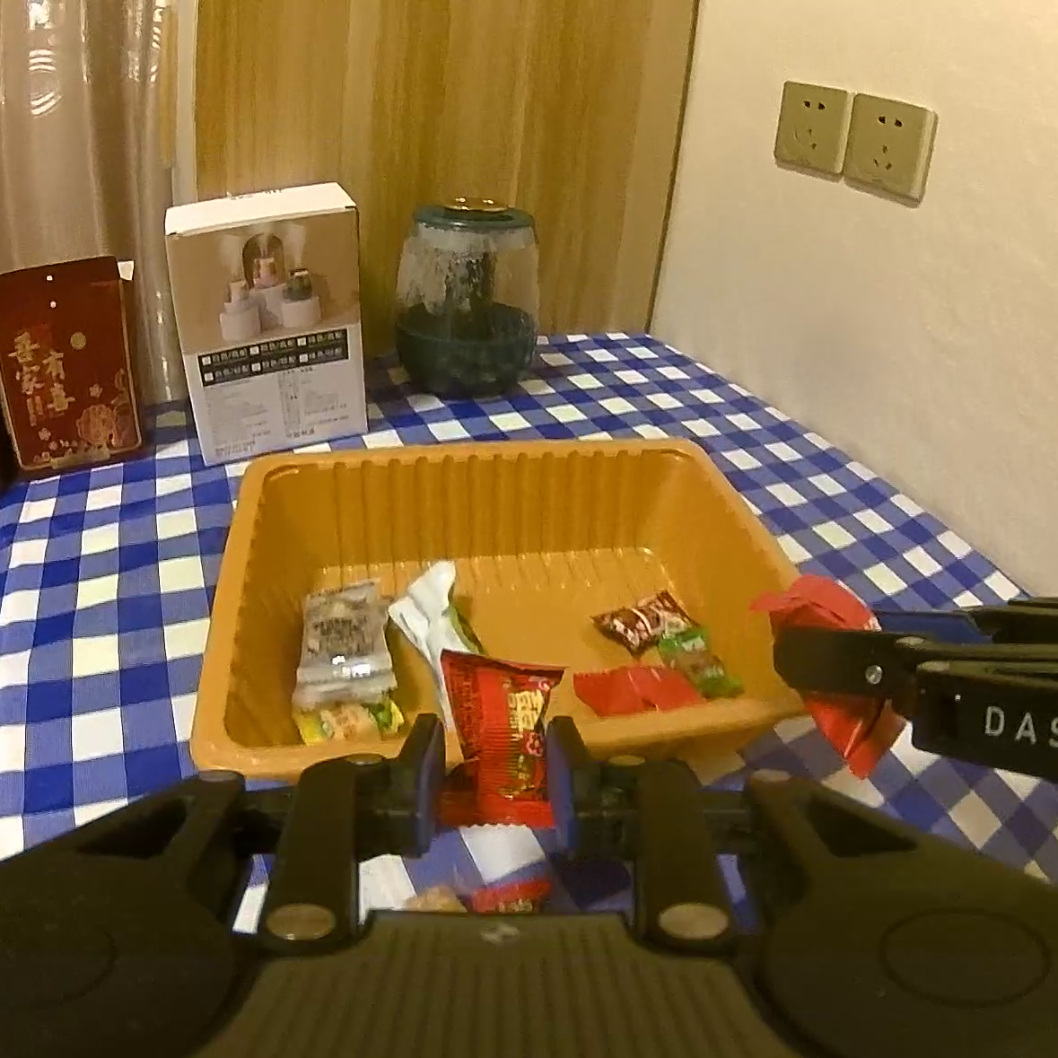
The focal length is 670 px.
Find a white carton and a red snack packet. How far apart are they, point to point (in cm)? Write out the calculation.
White carton: pixel (275, 324), depth ≈ 43.0 cm
Red snack packet: pixel (503, 728), depth ≈ 15.3 cm
Difference across the image ≈ 26.1 cm
Depth difference = 43.0 - 15.3 = 27.7 cm
Distance = sqrt(difference across the image^2 + depth difference^2) = sqrt(26.1^2 + 27.7^2) = 38.1 cm
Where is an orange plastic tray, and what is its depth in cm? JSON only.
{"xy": [517, 467], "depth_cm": 38.6}
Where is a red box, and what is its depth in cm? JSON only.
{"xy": [64, 360], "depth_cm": 39.2}
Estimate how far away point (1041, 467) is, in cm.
38.9
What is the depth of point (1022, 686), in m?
0.099
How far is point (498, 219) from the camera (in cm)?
49.0
